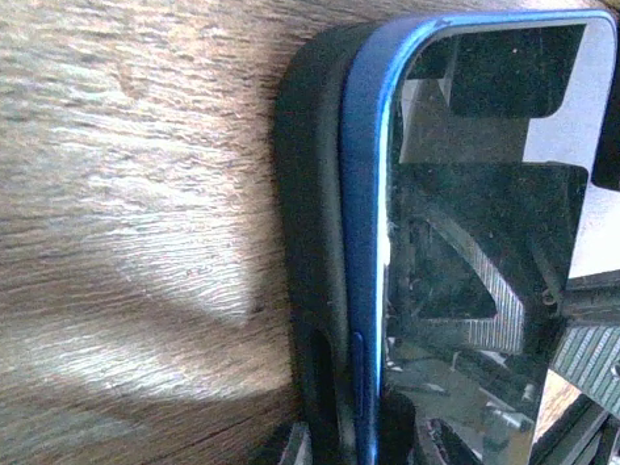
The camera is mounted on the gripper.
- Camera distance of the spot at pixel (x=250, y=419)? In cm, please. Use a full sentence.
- The estimated depth of the spot at pixel (x=250, y=419) from the camera is 8.6 centimeters.
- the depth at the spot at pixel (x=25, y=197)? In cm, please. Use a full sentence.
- The distance between the lens and the spot at pixel (x=25, y=197) is 5.5 centimeters.
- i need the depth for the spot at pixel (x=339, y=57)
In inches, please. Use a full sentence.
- The spot at pixel (x=339, y=57) has a depth from the camera of 2.7 inches.
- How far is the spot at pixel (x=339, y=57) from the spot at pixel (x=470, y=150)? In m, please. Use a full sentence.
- A straight line from the spot at pixel (x=339, y=57) to the spot at pixel (x=470, y=150) would be 0.027 meters long.
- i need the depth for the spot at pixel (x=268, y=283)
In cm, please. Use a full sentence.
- The depth of the spot at pixel (x=268, y=283) is 8.1 centimeters.
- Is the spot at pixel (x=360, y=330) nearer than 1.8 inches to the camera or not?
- no
